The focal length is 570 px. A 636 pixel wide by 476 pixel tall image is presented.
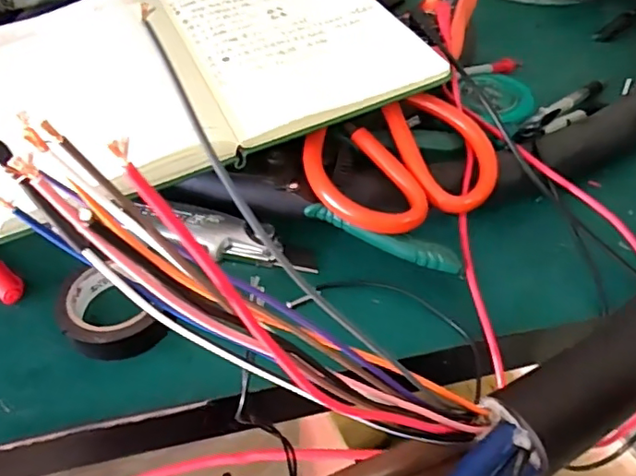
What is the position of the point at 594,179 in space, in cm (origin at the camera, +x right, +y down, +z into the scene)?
(18.9, -4.1, 40.8)

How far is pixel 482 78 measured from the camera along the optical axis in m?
0.435

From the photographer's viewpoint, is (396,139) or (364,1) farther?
(364,1)

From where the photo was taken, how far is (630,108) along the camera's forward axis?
1.378 ft

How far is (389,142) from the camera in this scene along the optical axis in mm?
367

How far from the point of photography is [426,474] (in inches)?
7.98

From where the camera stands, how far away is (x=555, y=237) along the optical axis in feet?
1.217

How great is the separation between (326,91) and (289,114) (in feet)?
0.104

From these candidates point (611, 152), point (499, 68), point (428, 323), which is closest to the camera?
point (428, 323)

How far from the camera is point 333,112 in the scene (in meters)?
0.351

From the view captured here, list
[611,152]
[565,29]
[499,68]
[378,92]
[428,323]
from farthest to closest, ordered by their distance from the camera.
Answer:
1. [565,29]
2. [499,68]
3. [611,152]
4. [378,92]
5. [428,323]

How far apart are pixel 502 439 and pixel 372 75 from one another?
0.240 m

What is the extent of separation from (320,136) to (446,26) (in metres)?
0.119

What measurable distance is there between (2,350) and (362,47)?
11.46 inches

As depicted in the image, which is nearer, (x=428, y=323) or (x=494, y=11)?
(x=428, y=323)

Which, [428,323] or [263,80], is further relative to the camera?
[263,80]

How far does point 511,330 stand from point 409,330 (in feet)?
0.178

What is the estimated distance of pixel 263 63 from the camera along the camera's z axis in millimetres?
371

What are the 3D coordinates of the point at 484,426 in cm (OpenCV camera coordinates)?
(5.6, 6.4, 20.3)

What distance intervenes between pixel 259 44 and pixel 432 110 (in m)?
0.125

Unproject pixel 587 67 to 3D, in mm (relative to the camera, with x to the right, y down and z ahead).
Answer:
(233, -148, 511)

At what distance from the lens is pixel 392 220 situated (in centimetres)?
33.1

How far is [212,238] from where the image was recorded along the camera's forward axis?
346 mm
